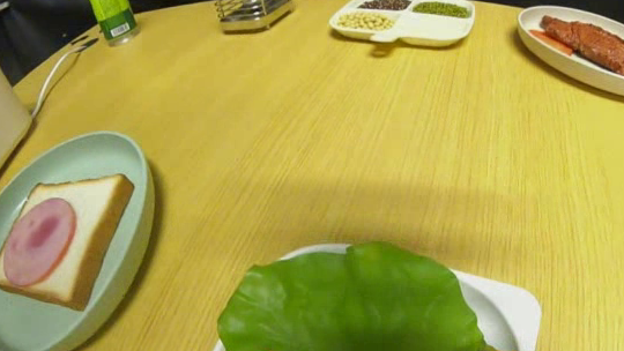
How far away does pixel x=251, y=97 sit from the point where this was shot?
~13.8 inches.
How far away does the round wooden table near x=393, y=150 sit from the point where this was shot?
~10.5 inches.
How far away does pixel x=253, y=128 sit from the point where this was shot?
~12.3 inches.
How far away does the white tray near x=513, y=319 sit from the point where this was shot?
~5.9 inches.
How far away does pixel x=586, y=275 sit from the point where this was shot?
~6.6 inches.
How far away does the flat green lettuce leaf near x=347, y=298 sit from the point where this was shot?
~6.0 inches.
